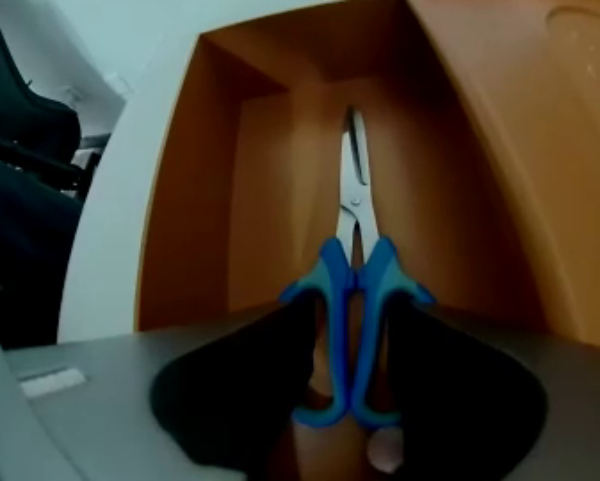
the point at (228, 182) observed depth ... 150 millimeters
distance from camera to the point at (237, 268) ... 143 millimeters
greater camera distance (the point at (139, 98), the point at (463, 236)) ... the point at (139, 98)
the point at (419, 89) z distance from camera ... 134 millimeters
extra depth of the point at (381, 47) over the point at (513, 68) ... 58 millimeters
